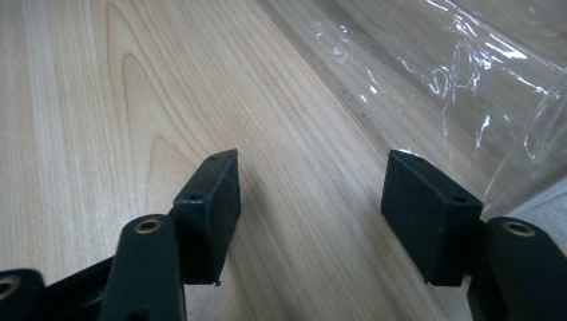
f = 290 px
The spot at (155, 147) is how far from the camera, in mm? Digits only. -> 122
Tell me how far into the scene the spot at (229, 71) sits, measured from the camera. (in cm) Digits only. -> 14.4
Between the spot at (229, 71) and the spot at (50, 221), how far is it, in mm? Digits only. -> 96
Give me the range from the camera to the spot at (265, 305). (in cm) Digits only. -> 9.2
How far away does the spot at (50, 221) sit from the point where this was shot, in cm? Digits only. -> 10.6
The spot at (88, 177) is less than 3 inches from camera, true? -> no
